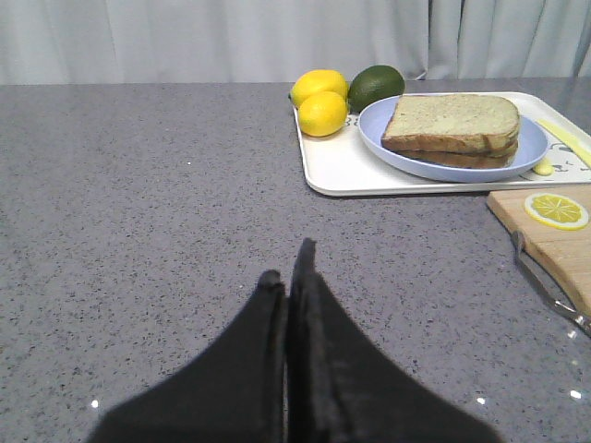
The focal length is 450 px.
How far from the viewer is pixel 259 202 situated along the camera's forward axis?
486 millimetres

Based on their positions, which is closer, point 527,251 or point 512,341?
point 512,341

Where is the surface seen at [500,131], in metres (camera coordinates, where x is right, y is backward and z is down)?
(0.220, -0.489, -0.075)

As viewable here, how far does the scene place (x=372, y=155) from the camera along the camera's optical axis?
571 mm

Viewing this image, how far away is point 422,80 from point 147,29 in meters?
0.473

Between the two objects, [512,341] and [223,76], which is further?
[223,76]

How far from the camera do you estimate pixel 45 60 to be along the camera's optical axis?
0.739 metres

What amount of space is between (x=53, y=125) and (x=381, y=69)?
47.0 cm

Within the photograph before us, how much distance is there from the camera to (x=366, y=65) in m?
0.792

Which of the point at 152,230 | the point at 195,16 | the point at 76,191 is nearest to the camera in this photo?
the point at 152,230

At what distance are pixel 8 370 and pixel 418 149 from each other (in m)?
0.427

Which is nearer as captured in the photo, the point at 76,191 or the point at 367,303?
the point at 367,303

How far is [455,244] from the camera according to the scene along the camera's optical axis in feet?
1.414

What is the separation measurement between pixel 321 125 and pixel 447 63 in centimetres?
34.1

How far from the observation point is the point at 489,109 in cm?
52.9

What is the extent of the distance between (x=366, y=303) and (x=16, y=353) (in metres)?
0.262

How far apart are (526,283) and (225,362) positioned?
38.0 cm

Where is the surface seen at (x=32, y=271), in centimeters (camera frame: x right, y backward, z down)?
(-22.8, -39.5, 6.1)

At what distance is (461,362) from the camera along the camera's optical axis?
32.3cm

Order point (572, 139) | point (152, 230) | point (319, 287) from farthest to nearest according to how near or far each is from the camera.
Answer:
point (572, 139) → point (152, 230) → point (319, 287)

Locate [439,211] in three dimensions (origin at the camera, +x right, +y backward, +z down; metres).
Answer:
(0.149, -0.475, 0.011)

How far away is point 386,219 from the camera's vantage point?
1.518ft

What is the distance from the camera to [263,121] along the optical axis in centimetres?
65.9
